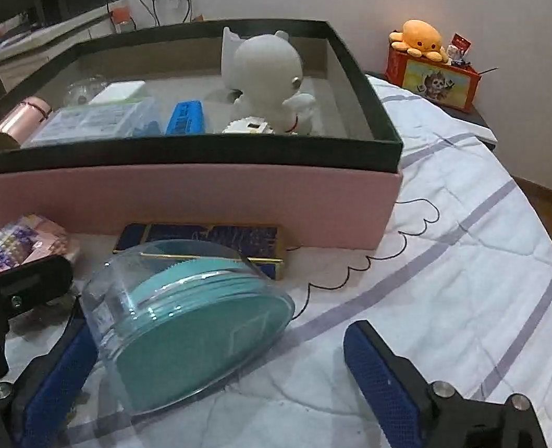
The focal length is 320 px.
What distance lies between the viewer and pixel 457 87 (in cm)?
93.1

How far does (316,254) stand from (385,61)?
1262mm

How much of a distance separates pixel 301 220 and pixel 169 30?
26.6cm

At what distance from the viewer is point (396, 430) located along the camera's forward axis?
0.070 m

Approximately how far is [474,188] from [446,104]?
1026mm

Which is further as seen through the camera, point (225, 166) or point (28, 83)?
point (28, 83)

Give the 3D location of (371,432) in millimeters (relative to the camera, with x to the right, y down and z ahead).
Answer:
(38, 74, 96)

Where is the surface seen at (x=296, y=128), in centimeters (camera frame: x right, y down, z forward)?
(1.4, -5.7, 18.8)

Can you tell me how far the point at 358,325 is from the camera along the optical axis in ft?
0.351

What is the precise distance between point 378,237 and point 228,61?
0.183m

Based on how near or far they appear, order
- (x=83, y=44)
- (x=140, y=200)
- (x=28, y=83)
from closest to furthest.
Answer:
(x=140, y=200)
(x=28, y=83)
(x=83, y=44)

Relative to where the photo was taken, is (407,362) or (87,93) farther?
(87,93)

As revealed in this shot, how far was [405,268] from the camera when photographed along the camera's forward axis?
14.7 centimetres

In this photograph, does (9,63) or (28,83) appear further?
(9,63)

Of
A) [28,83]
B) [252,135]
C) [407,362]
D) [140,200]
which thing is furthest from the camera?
[28,83]

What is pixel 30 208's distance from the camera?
142 mm

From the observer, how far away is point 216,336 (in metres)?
0.095

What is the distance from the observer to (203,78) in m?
0.290

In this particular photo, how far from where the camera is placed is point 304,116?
19.2 cm

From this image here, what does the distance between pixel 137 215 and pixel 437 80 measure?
1133mm

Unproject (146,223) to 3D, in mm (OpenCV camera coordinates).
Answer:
(-62, -1, 146)

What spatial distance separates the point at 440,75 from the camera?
92.1cm

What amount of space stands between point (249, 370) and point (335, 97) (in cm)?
22.0
